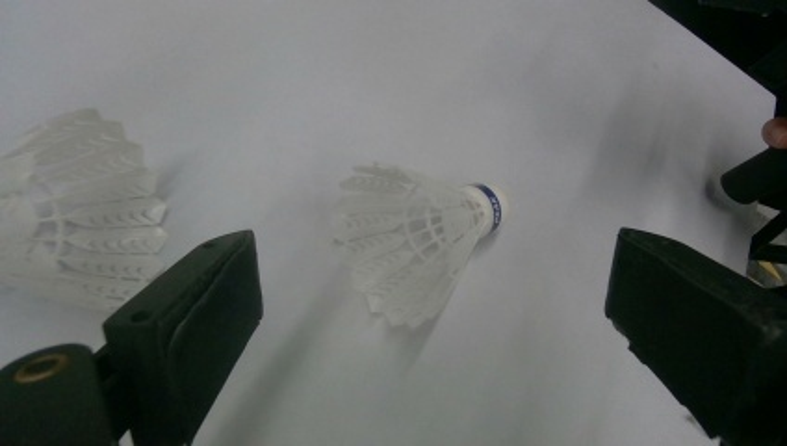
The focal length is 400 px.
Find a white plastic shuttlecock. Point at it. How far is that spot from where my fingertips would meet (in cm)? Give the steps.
Where the fingertips would meet: at (428, 249), depth ≈ 11.4 cm
White plastic shuttlecock: at (82, 236), depth ≈ 12.1 cm
Ahead = object depth - fingertip depth = 12.1 - 11.4 = 0.7 cm
Right of the fingertips ≈ -10.4 cm
Down from the fingertips ≈ -0.3 cm
Total distance = sqrt(ahead^2 + right^2 + down^2) = sqrt(0.7^2 + (-10.4)^2 + (-0.3)^2) = 10.4 cm
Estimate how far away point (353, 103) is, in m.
0.219
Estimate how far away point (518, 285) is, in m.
0.201
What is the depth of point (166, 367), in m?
0.062
